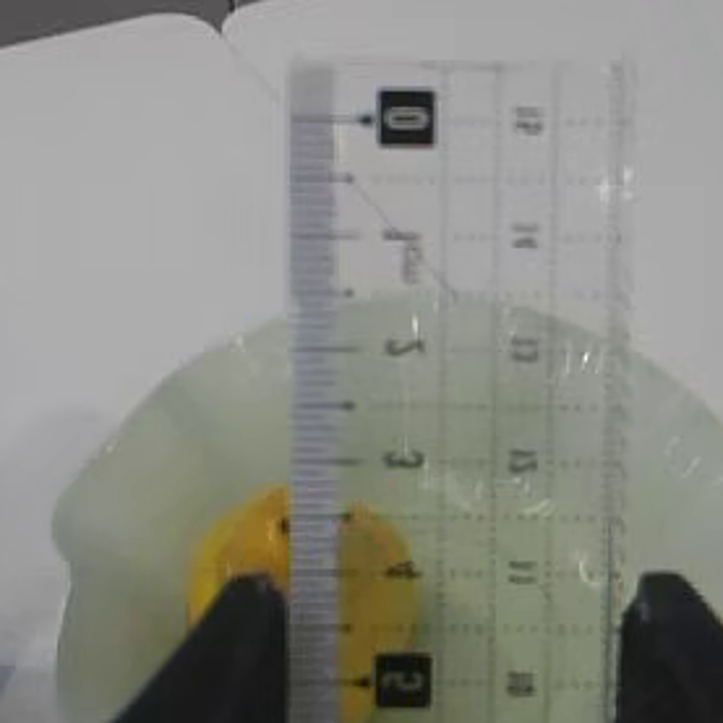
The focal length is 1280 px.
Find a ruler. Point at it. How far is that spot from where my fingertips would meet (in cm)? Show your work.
Where the fingertips would meet: at (448, 613), depth ≈ 12.1 cm
Ruler: at (458, 186), depth ≈ 12.5 cm
Ahead = object depth - fingertip depth = 12.5 - 12.1 = 0.4 cm
Right of the fingertips ≈ 0.1 cm
Down from the fingertips ≈ -4.1 cm
Straight-line distance = √(ahead² + right² + down²) = √(0.4² + 0.1² + (-4.1)²) = 4.1 cm
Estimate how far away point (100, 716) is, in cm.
34.3
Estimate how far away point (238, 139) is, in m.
0.645
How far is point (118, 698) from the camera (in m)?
0.353
